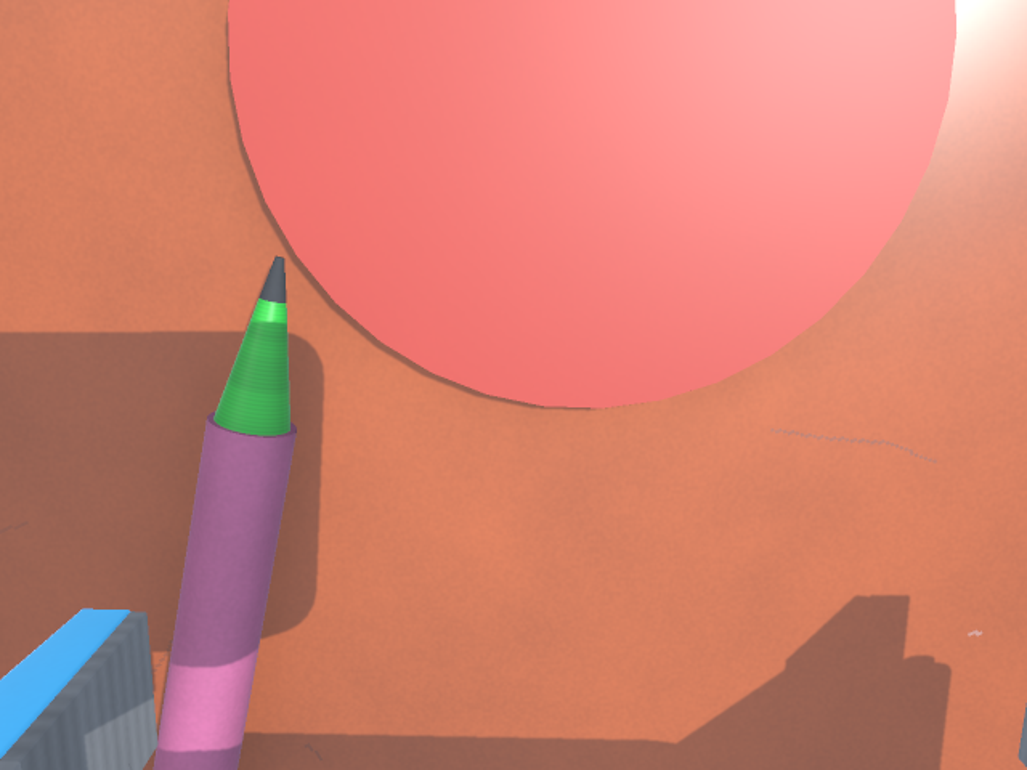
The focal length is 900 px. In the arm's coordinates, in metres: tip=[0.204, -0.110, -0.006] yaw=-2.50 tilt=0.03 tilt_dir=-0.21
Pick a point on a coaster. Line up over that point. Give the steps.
Coaster: pixel (589, 174)
Spot straight below the gripper: (577, 580)
Gap right in the image ≈ 0.000 m
Gap up in the image ≈ 0.060 m
Image right, in the arm's axes = (cos(yaw), sin(yaw)) = (cos(-2.50), sin(-2.50)) = (-0.801, -0.598)
Image up, in the arm's axes = (-sin(yaw), cos(yaw)) = (0.598, -0.801)
Move = gap right * image right + gap up * image up = 0.000 * (-0.801, -0.598) + 0.060 * (0.598, -0.801) = (0.036, -0.048) m
New position = tip + move = (0.204, -0.110) + (0.036, -0.048) = (0.240, -0.158) m
Length of the move = sqrt(0.036^2 + (-0.048)^2) = 0.060 m
Lined up before the move (within 0.02 m)? 0.060 >= 0.02, so no
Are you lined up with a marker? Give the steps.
Marker: pixel (231, 547)
Spot straight below the gripper: (577, 580)
Gap right in the image ≈ -0.048 m
Gap up in the image ≈ 0.009 m
Image right, in the arm's axes = (cos(yaw), sin(yaw)) = (cos(-2.50), sin(-2.50)) = (-0.801, -0.598)
Image up, in the arm's axes = (-sin(yaw), cos(yaw)) = (0.598, -0.801)
Move = gap right * image right + gap up * image up = -0.048 * (-0.801, -0.598) + 0.009 * (0.598, -0.801) = (0.044, 0.021) m
New position = tip + move = (0.204, -0.110) + (0.044, 0.021) = (0.248, -0.089) m
Length of the move = sqrt(0.044^2 + 0.021^2) = 0.049 m
Lined up (within 0.02 m)? 0.049 >= 0.02, so no
